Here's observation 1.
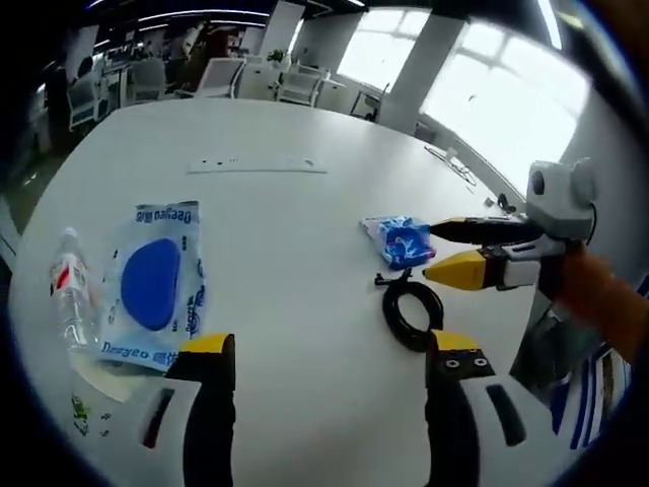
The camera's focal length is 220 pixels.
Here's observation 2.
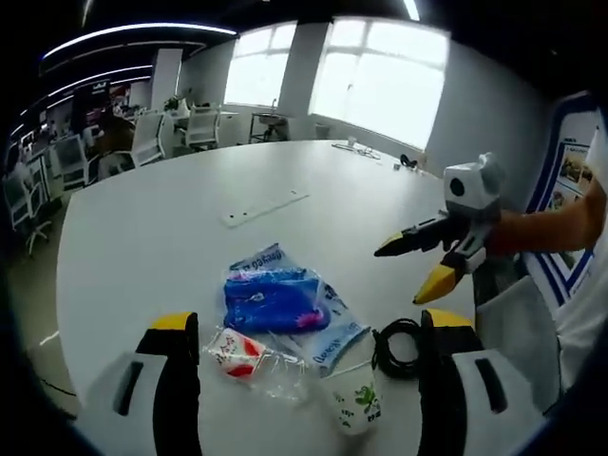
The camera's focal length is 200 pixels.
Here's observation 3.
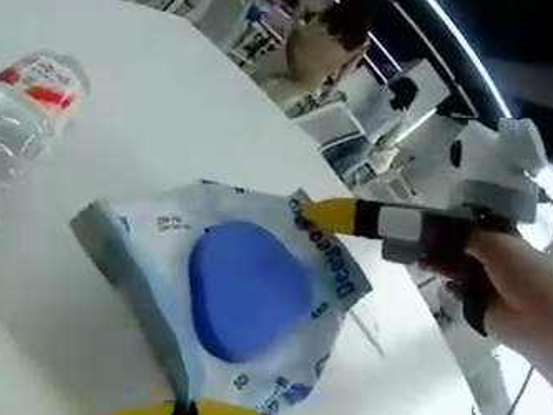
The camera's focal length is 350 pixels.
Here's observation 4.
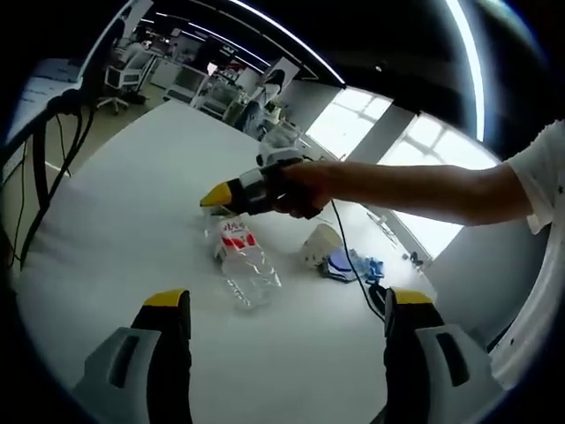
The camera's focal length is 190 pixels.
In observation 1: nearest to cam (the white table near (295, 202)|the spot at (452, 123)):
The white table near (295, 202).
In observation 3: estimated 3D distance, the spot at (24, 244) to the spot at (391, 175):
10 ft.
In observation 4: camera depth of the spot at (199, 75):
6 ft.
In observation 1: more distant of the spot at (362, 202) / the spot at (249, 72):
The spot at (249, 72).
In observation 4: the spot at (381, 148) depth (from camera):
9 ft.
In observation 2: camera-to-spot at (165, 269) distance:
1 ft.
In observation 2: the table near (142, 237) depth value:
1 ft.
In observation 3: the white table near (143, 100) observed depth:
1 ft.
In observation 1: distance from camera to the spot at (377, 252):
1 ft.
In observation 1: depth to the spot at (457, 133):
6 ft.
